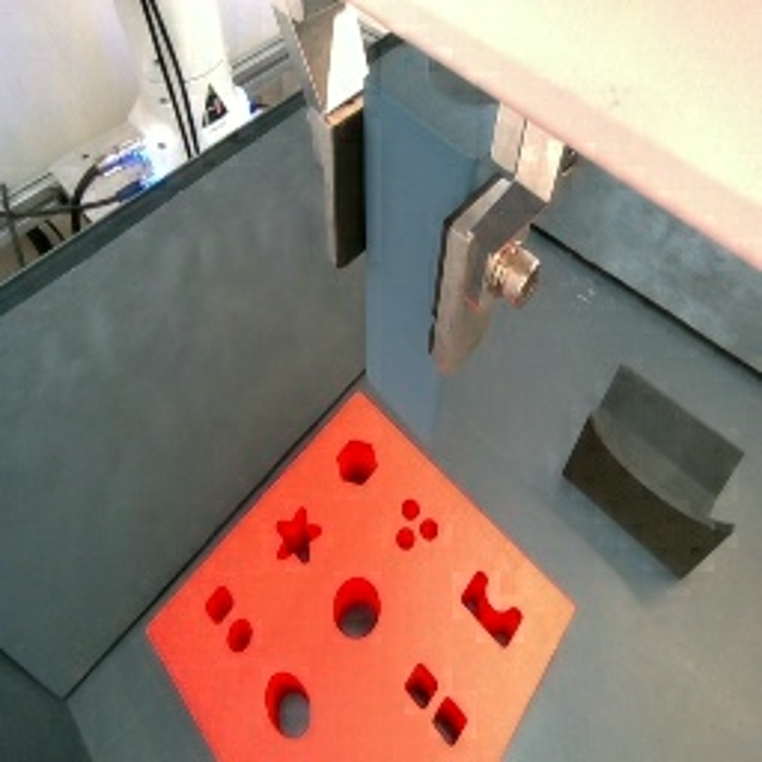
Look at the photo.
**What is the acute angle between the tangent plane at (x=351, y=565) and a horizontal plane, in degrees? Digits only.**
1

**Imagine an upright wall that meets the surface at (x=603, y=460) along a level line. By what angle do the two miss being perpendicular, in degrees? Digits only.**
90

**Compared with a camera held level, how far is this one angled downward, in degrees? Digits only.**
52

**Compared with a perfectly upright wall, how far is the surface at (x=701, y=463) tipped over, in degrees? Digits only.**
40

